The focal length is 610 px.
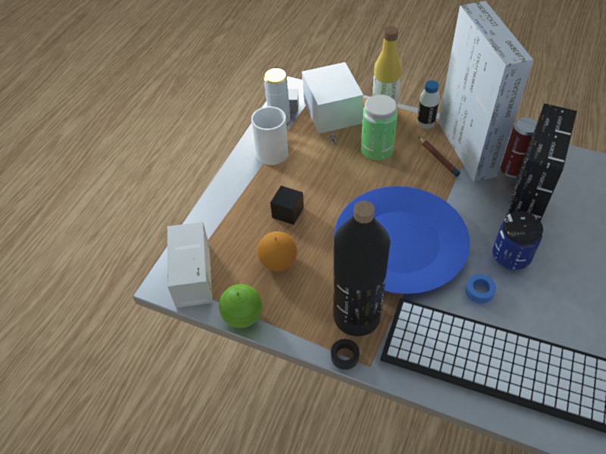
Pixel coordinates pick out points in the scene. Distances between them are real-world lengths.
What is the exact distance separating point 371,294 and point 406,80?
1.767 meters

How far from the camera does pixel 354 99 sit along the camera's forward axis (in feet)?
4.551

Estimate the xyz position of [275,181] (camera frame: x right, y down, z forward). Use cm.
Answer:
(-6.1, -10.2, 134.9)

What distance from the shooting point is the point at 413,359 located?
1056 millimetres

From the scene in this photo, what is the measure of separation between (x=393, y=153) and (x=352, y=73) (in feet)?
4.355

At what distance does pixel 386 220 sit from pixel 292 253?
0.228 meters

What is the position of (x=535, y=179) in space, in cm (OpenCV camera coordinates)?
(41.7, -8.5, 109.0)

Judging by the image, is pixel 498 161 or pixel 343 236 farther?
pixel 498 161

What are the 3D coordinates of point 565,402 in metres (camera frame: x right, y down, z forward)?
(0.431, 0.288, 1.000)

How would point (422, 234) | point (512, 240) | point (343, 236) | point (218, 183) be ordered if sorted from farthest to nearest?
point (218, 183) → point (422, 234) → point (512, 240) → point (343, 236)

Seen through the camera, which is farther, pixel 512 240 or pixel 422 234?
pixel 422 234

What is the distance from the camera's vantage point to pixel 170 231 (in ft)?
3.858

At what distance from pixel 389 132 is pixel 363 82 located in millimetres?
1331

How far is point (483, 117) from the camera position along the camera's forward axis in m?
1.211

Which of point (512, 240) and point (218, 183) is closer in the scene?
point (512, 240)

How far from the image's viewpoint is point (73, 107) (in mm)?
2547

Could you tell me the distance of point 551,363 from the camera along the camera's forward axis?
3.420 ft

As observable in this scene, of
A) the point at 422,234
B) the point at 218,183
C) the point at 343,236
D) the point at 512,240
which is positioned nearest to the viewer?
the point at 343,236

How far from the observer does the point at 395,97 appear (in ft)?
4.616

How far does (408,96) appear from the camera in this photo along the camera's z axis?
8.240 feet

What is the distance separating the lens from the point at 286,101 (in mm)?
1407

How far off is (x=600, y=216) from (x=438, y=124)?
1.350 ft

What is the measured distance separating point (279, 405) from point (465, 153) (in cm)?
87.6
